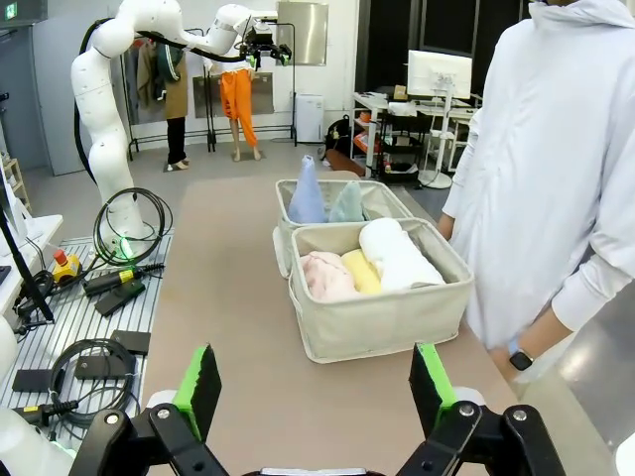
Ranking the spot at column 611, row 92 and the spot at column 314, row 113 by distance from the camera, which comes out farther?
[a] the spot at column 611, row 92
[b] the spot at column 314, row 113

b

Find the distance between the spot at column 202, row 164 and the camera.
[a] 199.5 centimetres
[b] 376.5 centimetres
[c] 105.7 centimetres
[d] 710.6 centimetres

b

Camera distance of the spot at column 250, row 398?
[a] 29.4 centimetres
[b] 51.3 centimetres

b

